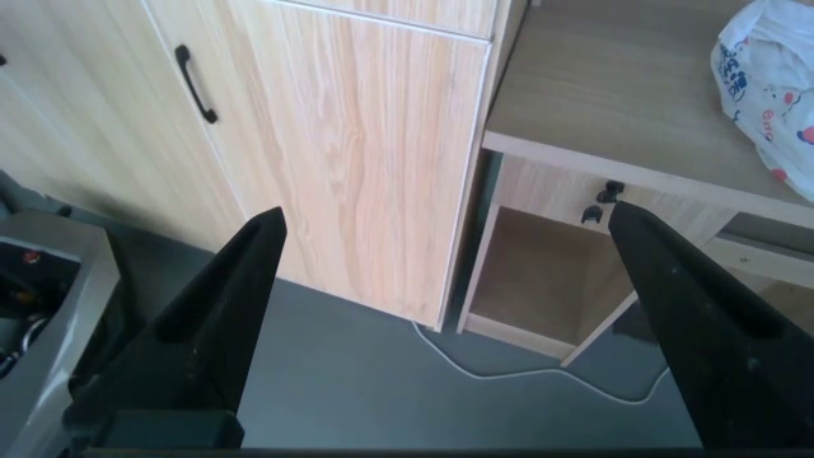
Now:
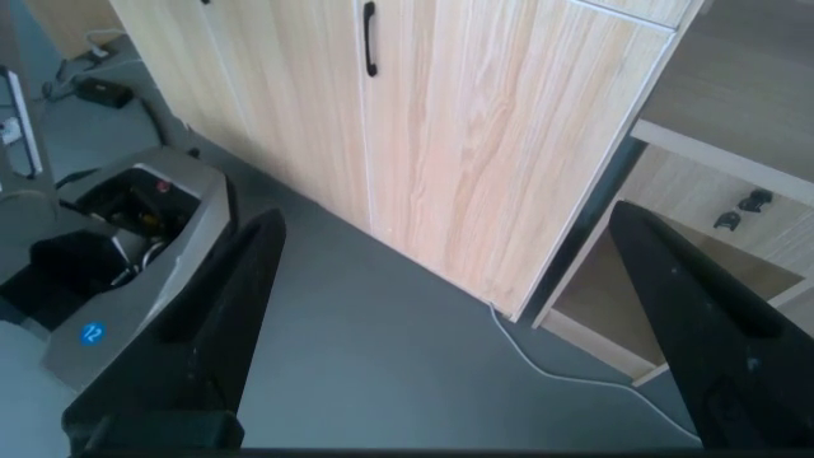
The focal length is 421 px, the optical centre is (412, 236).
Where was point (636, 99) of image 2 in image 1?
[477, 112]
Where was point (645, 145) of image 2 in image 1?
[500, 155]
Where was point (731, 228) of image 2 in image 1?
[597, 220]
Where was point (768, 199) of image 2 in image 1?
[620, 189]
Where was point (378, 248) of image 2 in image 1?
[287, 286]
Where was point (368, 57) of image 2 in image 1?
[200, 105]
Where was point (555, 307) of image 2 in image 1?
[471, 311]
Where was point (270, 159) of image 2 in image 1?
[144, 217]
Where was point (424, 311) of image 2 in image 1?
[346, 342]
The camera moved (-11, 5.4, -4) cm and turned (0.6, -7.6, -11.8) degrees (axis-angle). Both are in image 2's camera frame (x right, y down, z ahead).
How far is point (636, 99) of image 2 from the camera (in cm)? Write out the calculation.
Match in image 1: (477, 112)
Lens distortion: small
Corrected for the turn = (477, 112) rotated by (-0.6, 7.6, 11.8) degrees = (560, 135)
Disparity in x = 560 − 636 = -76 px
Pixels from centre = 560 − 412 = 148 px
Depth = (focal length × move right − pixels from centre × move ahead) ÷ disparity = (421 × (-11) − 148 × (-4)) ÷ (-76) = (-4631 − (-592)) ÷ (-76) = -4039 ÷ (-76) = 53.1 cm
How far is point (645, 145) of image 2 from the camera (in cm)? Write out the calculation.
Match in image 1: (500, 155)
Lens distortion: small
Corrected for the turn = (500, 155) rotated by (-0.6, 7.6, 11.8) degrees = (575, 183)
Disparity in x = 575 − 645 = -70 px
Pixels from centre = 575 − 412 = 163 px
Depth = (focal length × move right − pixels from centre × move ahead) ÷ disparity = (421 × (-11) − 163 × (-4)) ÷ (-70) = (-4631 − (-652)) ÷ (-70) = -3979 ÷ (-70) = 56.8 cm
